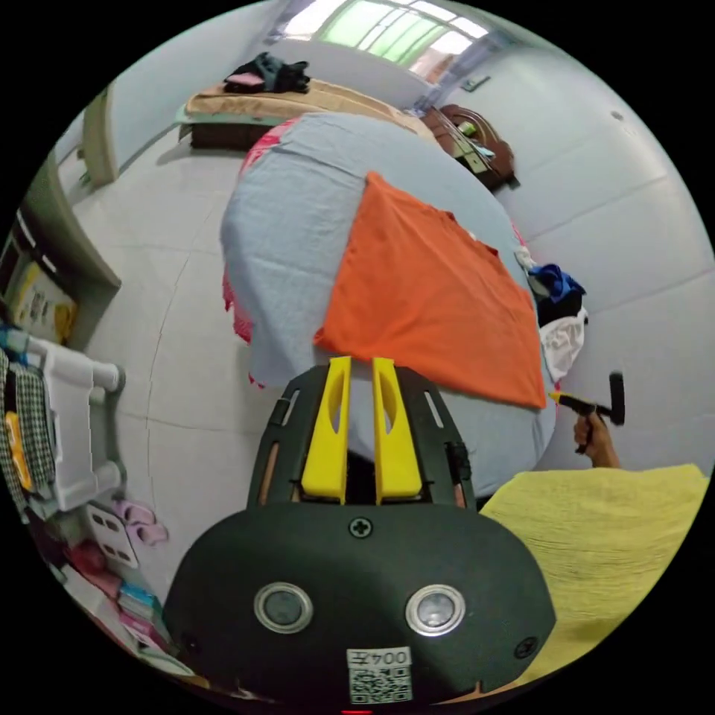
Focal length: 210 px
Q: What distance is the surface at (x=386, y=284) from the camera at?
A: 337 mm
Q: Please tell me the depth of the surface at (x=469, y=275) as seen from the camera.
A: 487 mm
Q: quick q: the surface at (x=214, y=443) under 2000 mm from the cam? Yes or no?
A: yes
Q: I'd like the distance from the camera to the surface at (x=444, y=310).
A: 401 mm
